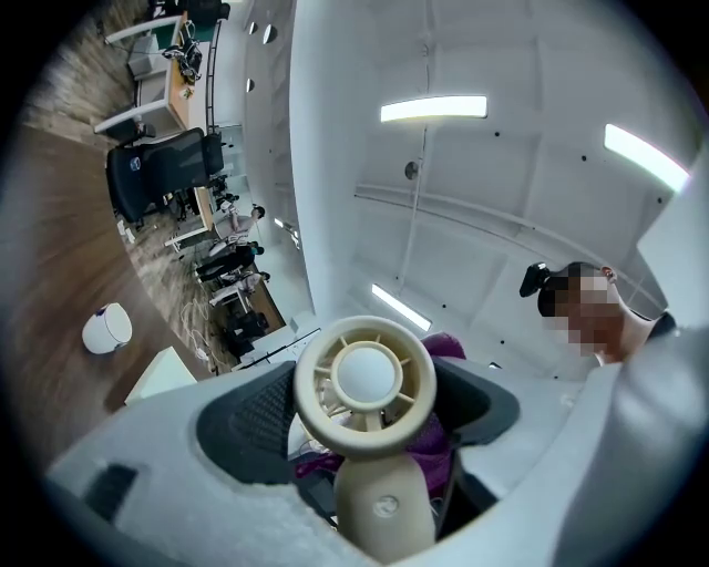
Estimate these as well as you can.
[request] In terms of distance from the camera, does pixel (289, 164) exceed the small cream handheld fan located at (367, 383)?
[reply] Yes.
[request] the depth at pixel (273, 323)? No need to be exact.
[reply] Approximately 3.9 metres.
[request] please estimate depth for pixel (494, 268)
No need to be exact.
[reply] Approximately 1.9 metres.
